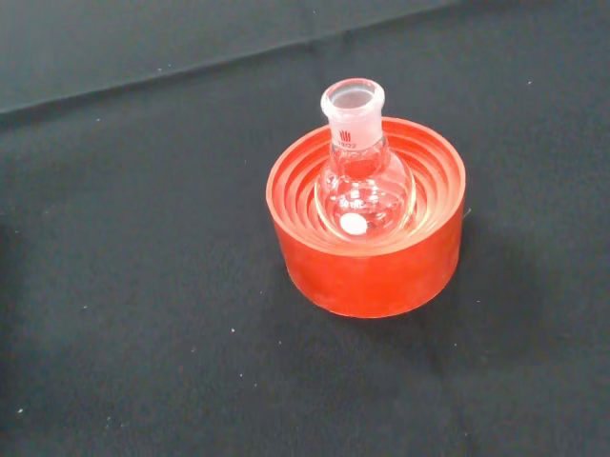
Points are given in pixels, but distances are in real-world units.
From pixel (447, 358) to pixel (195, 21) it is 371 mm.
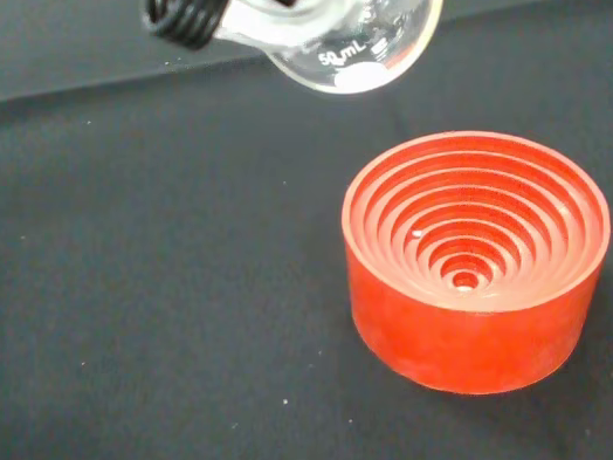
From pixel (344, 256) to pixel (184, 323) it is 76 mm.
